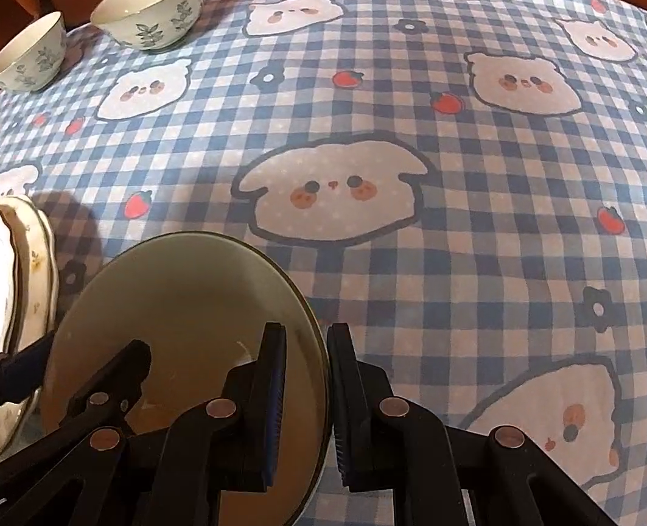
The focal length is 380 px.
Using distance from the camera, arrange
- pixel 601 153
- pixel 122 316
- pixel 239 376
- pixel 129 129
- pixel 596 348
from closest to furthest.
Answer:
1. pixel 239 376
2. pixel 122 316
3. pixel 596 348
4. pixel 601 153
5. pixel 129 129

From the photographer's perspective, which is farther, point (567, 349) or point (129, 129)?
point (129, 129)

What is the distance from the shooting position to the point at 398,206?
21.5cm

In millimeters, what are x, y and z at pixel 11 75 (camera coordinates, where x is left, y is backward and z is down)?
(351, -272, -207)

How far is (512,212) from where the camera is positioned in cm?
20.5

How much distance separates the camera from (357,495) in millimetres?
156

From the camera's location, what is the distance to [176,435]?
0.214ft

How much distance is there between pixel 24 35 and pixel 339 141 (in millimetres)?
468

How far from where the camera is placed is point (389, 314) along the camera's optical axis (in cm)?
19.1

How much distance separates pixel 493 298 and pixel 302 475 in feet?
0.450

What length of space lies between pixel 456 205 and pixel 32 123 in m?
0.441

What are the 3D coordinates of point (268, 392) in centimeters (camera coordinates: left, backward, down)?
(1.2, -8.1, 2.9)

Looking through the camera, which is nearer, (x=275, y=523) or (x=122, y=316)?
(x=275, y=523)

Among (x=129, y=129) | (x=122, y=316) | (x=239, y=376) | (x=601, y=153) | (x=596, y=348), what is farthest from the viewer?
(x=129, y=129)

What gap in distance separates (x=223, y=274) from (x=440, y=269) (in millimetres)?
119

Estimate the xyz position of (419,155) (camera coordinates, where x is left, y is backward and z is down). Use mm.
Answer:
(-62, -228, -68)

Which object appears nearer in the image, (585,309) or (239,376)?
(239,376)

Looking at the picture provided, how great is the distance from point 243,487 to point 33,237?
8.59 inches

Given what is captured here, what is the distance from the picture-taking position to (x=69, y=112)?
303mm

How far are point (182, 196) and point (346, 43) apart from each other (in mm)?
192

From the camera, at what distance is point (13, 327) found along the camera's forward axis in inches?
6.14

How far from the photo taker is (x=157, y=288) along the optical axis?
13.8cm

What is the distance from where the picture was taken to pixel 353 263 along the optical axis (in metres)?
0.204
